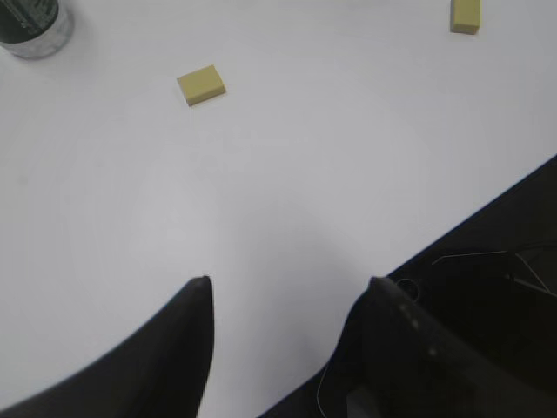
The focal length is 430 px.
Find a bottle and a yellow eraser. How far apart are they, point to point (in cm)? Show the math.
Bottle: pixel (36, 26), depth ~ 32.2 cm
Yellow eraser: pixel (202, 84), depth ~ 33.6 cm
Difference across the image ~ 12.8 cm
Depth difference = 33.6 - 32.2 = 1.4 cm
Total distance = sqrt(difference across the image**2 + depth difference**2) = sqrt(12.8**2 + 1.4**2) = 12.9 cm
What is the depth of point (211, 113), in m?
0.34
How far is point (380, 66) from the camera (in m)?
0.35
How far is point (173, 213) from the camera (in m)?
0.32
